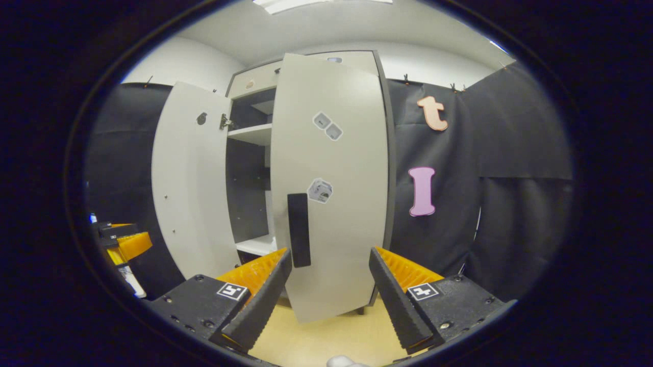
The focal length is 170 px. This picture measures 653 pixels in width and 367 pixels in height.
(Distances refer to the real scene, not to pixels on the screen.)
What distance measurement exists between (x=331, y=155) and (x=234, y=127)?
426 mm

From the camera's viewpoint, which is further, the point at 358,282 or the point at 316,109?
the point at 358,282

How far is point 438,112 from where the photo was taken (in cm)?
75.6

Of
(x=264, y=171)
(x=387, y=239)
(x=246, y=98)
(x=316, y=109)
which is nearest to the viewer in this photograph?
(x=316, y=109)

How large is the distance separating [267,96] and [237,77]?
0.190 meters

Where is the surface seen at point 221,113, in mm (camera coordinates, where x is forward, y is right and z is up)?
(405, -355, 283)

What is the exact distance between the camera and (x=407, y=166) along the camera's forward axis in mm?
824

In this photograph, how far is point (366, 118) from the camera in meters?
0.330

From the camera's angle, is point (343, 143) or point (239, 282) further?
point (343, 143)

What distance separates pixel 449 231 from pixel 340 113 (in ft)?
3.312

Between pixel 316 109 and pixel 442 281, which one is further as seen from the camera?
pixel 316 109

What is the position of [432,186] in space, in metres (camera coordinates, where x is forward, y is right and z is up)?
(0.798, 0.605, 0.006)

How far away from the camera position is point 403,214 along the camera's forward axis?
0.839 m

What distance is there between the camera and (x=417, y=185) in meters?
0.813

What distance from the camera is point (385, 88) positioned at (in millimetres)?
331

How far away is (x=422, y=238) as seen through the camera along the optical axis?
0.825 meters

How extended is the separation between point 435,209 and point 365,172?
2.440 ft

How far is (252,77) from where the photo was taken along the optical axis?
1.339 ft

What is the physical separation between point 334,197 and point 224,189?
386 mm

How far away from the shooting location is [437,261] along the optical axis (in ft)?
2.660

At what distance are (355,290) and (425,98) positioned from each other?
1.208 meters

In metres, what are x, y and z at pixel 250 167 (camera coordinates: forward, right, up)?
(0.615, -0.320, 0.095)

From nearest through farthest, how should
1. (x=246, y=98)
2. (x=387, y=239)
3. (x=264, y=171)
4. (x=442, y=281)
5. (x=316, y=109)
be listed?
1. (x=442, y=281)
2. (x=316, y=109)
3. (x=387, y=239)
4. (x=246, y=98)
5. (x=264, y=171)
